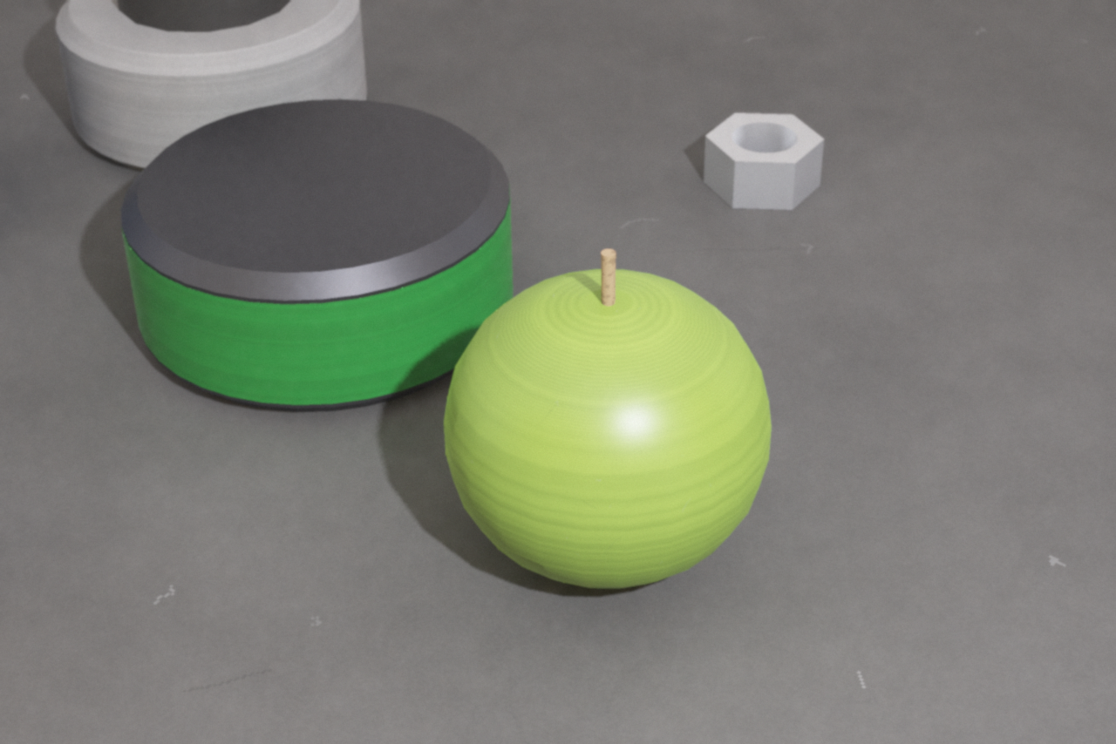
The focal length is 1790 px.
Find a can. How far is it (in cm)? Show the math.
Location: (318, 253)
Opposite edges: (128, 265), (511, 246)
Size in pixels = sqrt((511 - 128)^2 + (265 - 246)^2) = 383 px
Physical size ≈ 8.1 cm
Distance = focal length * physical size / size in pixels = 1790 * 8.1 / 383 = 37.9 cm
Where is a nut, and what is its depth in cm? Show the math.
Location: (763, 161)
Opposite edges: (704, 159), (822, 163)
Size in pixels = sqrt((822 - 704)^2 + (163 - 159)^2) = 118 px
Physical size ≈ 2.9 cm
Distance = focal length * physical size / size in pixels = 1790 * 2.9 / 118 = 44.0 cm
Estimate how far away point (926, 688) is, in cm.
31.2
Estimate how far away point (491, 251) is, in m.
0.381
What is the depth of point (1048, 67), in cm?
51.2
